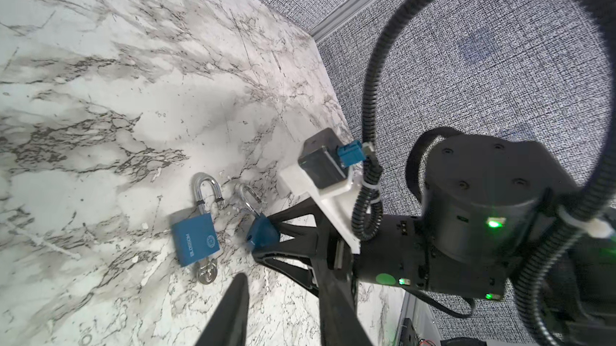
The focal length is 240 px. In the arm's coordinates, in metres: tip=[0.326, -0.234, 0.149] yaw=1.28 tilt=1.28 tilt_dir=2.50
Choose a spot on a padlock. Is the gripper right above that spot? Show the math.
Padlock: at (193, 232)
Going straight down, the gripper lands at: (280, 287)
Error right in the picture ≈ 0.032 m, after correcting for the viewing angle (in raw pixels, the point is left of the landing spot)
Error up in the picture ≈ 0.058 m
Picture right, in the arm's axes = (cos(yaw), sin(yaw)) = (cos(1.28), sin(1.28)) = (0.287, 0.958)
Picture up, in the arm's axes = (-sin(yaw), cos(yaw)) = (-0.958, 0.287)
Move = error right · picture right + error up · picture up = 0.032 · (0.287, 0.958) + 0.058 · (-0.958, 0.287) = (-0.046, 0.047) m
New position = tip + move = (0.326, -0.234) + (-0.046, 0.047) = (0.280, -0.187) m
Length of the move = √((-0.046)² + 0.047²) = 0.066 m
Lined up (within 0.02 m)? 0.066 ≥ 0.02, so no
